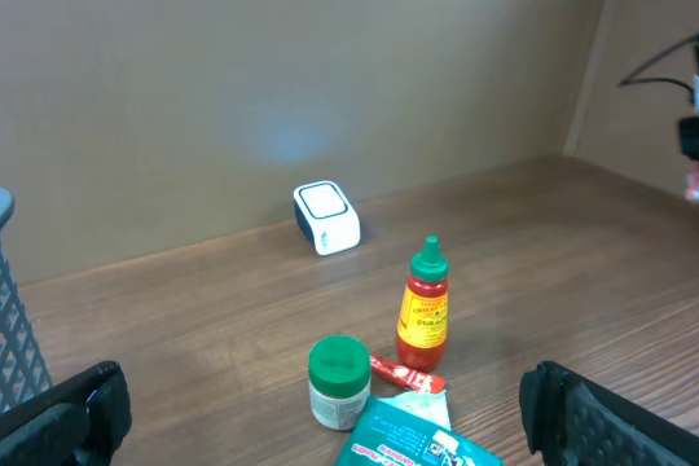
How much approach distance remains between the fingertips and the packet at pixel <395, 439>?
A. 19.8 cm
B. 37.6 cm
A
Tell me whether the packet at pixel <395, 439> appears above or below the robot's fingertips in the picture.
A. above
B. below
B
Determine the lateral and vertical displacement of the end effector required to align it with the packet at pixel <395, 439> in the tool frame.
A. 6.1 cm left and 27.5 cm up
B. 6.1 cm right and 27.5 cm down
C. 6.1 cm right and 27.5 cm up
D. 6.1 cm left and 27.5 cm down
B
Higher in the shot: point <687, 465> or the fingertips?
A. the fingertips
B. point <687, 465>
A
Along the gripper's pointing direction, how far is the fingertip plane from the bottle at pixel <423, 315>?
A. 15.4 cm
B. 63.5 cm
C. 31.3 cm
C
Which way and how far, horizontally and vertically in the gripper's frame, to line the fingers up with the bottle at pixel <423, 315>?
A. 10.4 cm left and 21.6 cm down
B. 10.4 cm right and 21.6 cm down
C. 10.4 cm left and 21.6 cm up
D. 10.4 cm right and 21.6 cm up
B
